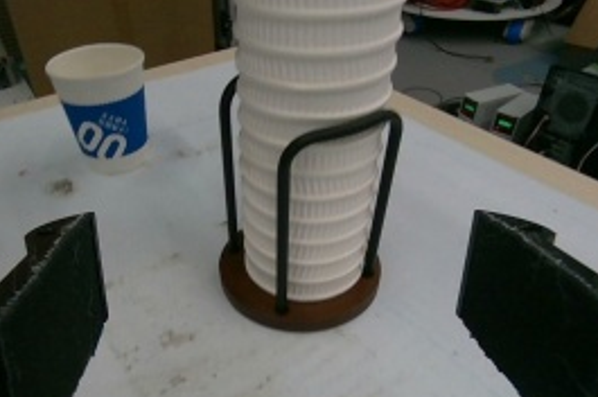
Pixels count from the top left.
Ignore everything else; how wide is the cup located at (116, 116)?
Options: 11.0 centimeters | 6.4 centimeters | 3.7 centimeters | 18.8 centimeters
6.4 centimeters
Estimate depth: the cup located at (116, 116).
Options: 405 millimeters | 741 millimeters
405 millimeters
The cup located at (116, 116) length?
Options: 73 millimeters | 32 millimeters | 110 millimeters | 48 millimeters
110 millimeters
